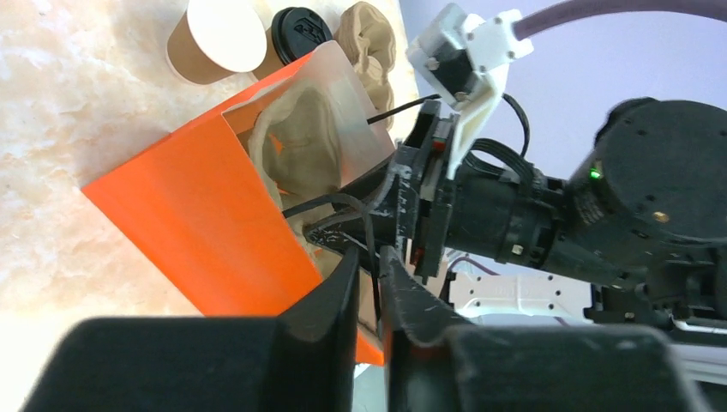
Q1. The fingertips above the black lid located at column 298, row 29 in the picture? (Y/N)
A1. N.

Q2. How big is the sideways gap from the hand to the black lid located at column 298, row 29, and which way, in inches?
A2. The lateral move that lines the hand up with the black lid located at column 298, row 29 is 3.4in left.

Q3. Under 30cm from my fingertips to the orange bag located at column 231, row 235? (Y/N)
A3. Y

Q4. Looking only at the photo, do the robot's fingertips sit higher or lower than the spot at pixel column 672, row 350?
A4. In the photo, the robot's fingertips appear higher than the spot at pixel column 672, row 350.

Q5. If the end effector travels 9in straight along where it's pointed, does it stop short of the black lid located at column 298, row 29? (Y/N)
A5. Y

